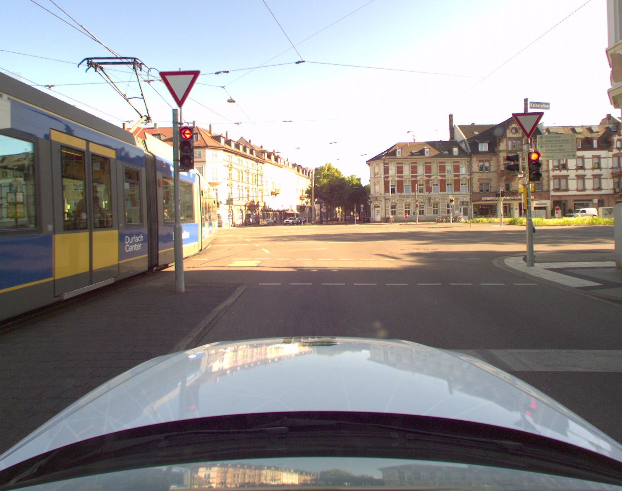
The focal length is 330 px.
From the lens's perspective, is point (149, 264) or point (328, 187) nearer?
point (149, 264)

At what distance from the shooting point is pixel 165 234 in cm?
806

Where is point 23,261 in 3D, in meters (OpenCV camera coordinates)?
(-3.58, 0.18, 4.02)

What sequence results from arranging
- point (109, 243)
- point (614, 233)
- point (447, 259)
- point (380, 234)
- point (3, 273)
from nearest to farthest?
1. point (3, 273)
2. point (109, 243)
3. point (614, 233)
4. point (447, 259)
5. point (380, 234)

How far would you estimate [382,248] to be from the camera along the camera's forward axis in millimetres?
13999

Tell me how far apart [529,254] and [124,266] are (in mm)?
12048

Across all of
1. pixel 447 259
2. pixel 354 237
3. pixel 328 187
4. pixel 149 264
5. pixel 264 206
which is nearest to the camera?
pixel 149 264

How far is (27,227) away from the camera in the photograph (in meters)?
4.06

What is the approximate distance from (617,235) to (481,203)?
54756 millimetres

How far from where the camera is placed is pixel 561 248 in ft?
44.0

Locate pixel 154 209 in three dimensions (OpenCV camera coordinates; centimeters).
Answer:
(-363, -84, 742)

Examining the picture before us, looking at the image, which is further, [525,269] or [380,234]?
[380,234]

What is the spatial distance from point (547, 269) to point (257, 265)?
766 cm

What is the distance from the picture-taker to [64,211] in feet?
18.4

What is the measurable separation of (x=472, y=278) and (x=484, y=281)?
0.31 m

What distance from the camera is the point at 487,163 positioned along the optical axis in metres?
60.7

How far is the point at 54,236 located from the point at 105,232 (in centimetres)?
115

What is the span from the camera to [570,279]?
24.2 feet

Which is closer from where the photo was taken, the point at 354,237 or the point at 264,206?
the point at 354,237

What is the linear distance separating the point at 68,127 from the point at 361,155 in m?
19.4

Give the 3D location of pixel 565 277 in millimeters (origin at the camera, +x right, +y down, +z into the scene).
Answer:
(5723, 689, 7543)

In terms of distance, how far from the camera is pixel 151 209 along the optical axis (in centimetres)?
739

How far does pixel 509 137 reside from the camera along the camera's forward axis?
5548cm
